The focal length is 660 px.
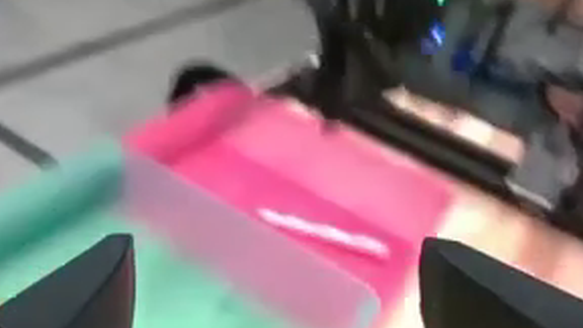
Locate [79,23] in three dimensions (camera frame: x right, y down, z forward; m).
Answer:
(-0.893, -0.593, 2.666)

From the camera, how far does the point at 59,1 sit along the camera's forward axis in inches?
110.24

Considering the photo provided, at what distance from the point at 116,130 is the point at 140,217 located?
5.375 ft

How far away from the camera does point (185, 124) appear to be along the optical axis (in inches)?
24.19

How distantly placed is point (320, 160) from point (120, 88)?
1.820 metres

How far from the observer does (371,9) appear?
0.446 meters

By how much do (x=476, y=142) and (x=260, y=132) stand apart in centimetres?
30.9

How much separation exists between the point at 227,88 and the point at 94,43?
2.076 metres

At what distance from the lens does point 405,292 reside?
0.573 m

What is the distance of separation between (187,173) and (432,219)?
0.758 feet

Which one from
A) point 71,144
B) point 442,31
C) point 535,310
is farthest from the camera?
point 71,144

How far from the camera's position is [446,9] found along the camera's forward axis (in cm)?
45.0

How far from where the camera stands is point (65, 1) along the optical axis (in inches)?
110.99

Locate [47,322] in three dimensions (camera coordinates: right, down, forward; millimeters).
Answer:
(-27, 18, 71)

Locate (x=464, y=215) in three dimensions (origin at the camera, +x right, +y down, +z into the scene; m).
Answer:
(0.177, 0.053, 0.707)

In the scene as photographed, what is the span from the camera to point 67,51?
243.4cm

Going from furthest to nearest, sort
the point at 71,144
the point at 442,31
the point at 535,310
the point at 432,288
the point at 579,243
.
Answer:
the point at 71,144 → the point at 579,243 → the point at 442,31 → the point at 432,288 → the point at 535,310

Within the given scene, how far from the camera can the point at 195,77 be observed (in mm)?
742

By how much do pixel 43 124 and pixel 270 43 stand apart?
131.2cm

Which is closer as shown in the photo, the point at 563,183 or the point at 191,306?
the point at 191,306

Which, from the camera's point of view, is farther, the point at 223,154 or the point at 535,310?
the point at 223,154

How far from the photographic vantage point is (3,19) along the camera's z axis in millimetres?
2511
